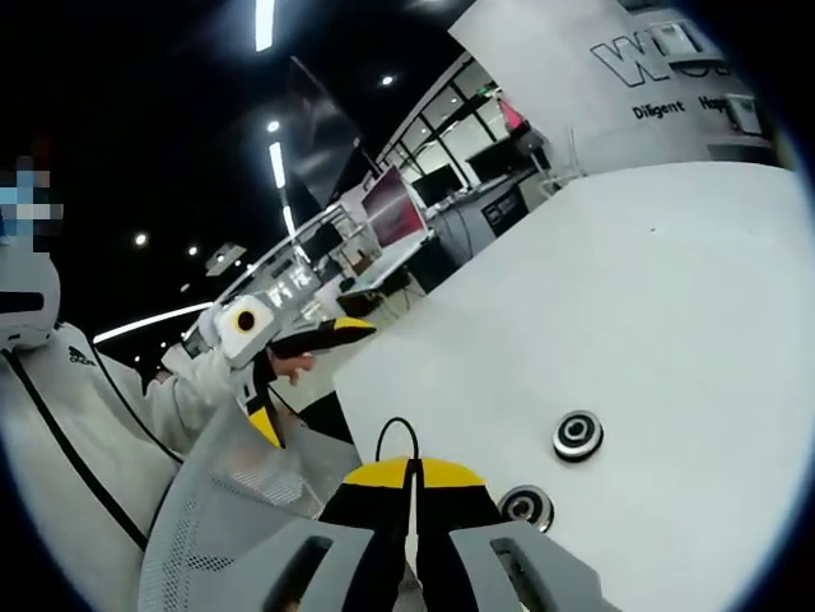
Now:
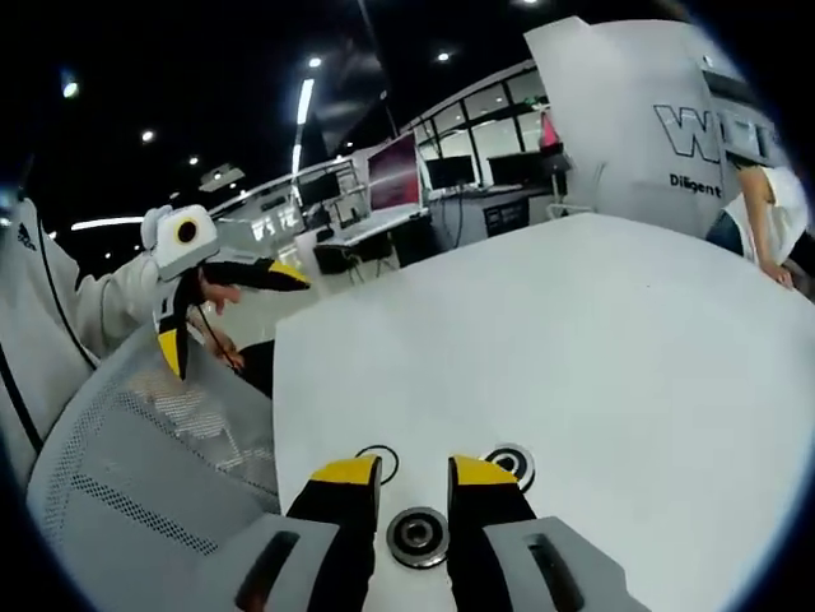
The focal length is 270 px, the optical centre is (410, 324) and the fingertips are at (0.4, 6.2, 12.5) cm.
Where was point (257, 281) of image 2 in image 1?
[327, 342]
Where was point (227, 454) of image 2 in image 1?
[312, 506]
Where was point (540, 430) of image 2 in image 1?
[599, 391]
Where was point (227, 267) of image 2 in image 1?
[294, 339]
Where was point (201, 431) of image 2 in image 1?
[286, 493]
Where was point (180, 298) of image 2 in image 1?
[258, 380]
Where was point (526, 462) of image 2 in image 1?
[594, 424]
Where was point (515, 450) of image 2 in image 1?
[582, 415]
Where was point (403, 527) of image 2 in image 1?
[508, 506]
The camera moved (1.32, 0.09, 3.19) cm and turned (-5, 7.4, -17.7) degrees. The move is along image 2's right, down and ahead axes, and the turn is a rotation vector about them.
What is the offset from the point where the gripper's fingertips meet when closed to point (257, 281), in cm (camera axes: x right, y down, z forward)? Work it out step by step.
Same point in image 1: (327, 342)
Lens distortion: too large to triangulate
Depth ≈ 24.9 cm
Right of the camera ≈ -16.1 cm
Down from the camera ≈ -4.5 cm
From the fingertips = (right, down, depth) − fingertips = (-16.1, -4.5, 24.9) − (0.4, 6.2, 12.5) = (-16.5, -10.7, 12.4) cm
Between the fingers? no
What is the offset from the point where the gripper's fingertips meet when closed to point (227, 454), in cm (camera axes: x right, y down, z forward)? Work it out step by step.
Same point in image 1: (312, 506)
Lens distortion: too large to triangulate
Depth ≈ 22.2 cm
Right of the camera ≈ -20.3 cm
Down from the camera ≈ 14.4 cm
From the fingertips = (right, down, depth) − fingertips = (-20.3, 14.4, 22.2) − (0.4, 6.2, 12.5) = (-20.7, 8.2, 9.7) cm
Between the fingers? no
